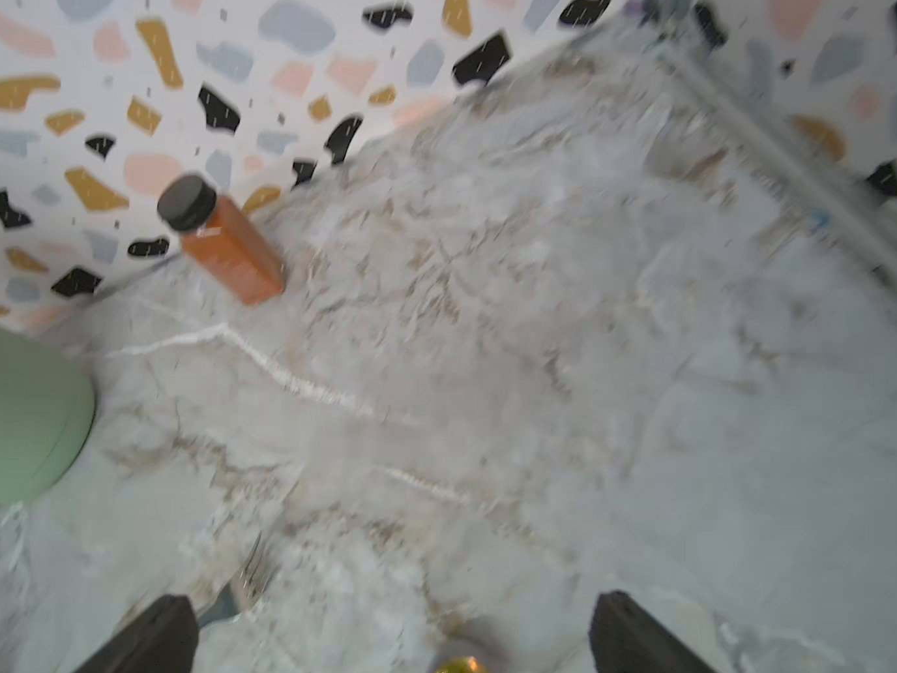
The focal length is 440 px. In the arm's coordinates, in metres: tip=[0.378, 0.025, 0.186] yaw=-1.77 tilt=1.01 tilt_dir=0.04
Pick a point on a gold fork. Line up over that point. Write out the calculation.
Gold fork: at (237, 598)
Where the gripper would land: (509, 623)
Gap right in the picture ~ -0.173 m
Gap up in the picture ~ 0.013 m
Picture right, in the arm's axes = (cos(yaw), sin(yaw)) = (cos(-1.77), sin(-1.77)) = (-0.198, -0.980)
Picture up, in the arm's axes = (-sin(yaw), cos(yaw)) = (0.980, -0.198)
Move = gap right * picture right + gap up * picture up = -0.173 * (-0.198, -0.980) + 0.013 * (0.980, -0.198) = (0.047, 0.167) m
Goal = tip + move = (0.378, 0.025) + (0.047, 0.167) = (0.425, 0.192) m
Distance to move = sqrt(0.047**2 + 0.167**2) = 0.173 m
Lined up before the move (within 0.02 m)? 0.173 >= 0.02, so no
